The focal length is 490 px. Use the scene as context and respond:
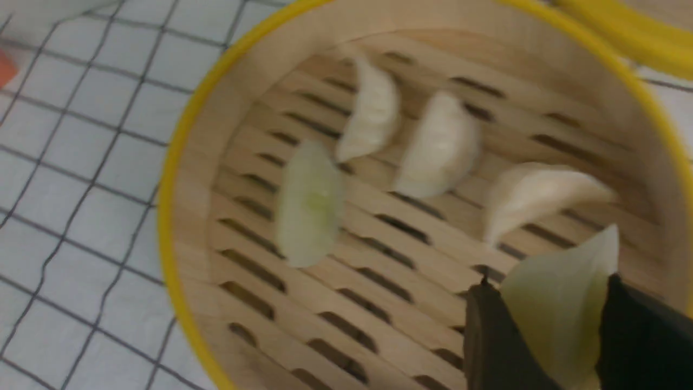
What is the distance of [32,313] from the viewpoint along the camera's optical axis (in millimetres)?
315

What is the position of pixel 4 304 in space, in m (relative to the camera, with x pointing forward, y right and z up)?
(0.322, -0.231, -0.065)

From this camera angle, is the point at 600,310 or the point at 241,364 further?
the point at 241,364

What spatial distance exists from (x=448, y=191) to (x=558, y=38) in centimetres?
9.4

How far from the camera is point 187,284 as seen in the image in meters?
0.253

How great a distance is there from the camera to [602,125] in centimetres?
24.4

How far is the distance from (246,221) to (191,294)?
46 millimetres

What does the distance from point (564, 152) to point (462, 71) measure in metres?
0.068

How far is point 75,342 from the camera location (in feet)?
0.988

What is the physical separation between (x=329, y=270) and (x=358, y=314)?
27 mm

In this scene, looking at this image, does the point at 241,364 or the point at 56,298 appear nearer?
the point at 241,364

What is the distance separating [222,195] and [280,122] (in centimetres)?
5.2

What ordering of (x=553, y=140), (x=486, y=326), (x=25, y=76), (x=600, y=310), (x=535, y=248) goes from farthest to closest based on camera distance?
(x=25, y=76) > (x=553, y=140) > (x=535, y=248) > (x=600, y=310) > (x=486, y=326)

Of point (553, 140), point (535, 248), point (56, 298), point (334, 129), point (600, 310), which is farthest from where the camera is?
point (56, 298)

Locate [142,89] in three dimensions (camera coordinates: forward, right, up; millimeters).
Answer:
(353, -153, 82)

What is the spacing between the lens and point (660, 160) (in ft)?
0.734

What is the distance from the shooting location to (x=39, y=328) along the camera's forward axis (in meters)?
0.310

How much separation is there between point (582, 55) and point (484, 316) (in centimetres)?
19.5

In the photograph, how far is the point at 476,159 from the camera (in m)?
0.249

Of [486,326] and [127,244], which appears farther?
[127,244]

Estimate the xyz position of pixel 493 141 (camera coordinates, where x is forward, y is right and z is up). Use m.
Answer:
(0.250, 0.069, 0.032)

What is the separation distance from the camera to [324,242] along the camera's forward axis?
9.96 inches

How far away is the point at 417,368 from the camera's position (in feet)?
0.737
